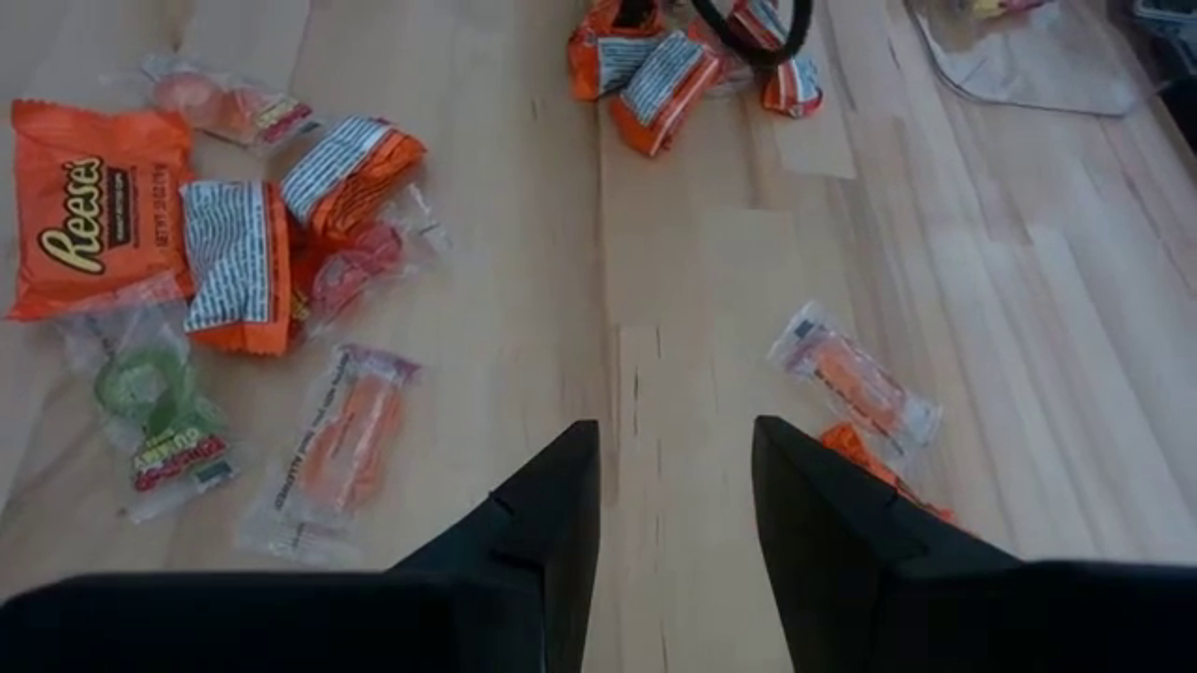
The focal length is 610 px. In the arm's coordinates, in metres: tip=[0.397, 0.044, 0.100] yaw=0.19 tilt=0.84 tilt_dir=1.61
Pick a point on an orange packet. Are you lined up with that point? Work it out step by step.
Orange packet: at (101, 161)
Spot straight below the gripper: (580, 539)
Gap right in the picture ≈ -0.177 m
Gap up in the picture ≈ 0.119 m
Picture right, in the arm's axes = (cos(yaw), sin(yaw)) = (cos(0.19), sin(0.19)) = (0.982, 0.189)
Picture up, in the arm's axes = (-sin(yaw), cos(yaw)) = (-0.189, 0.982)
Move = gap right × picture right + gap up × picture up = -0.177 × (0.982, 0.189) + 0.119 × (-0.189, 0.982) = (-0.196, 0.083) m
New position = tip + move = (0.397, 0.044) + (-0.196, 0.083) = (0.201, 0.127) m
Distance to move = √((-0.196)² + 0.083²) = 0.213 m
Lined up (within 0.02 m)? 0.213 ≥ 0.02, so no
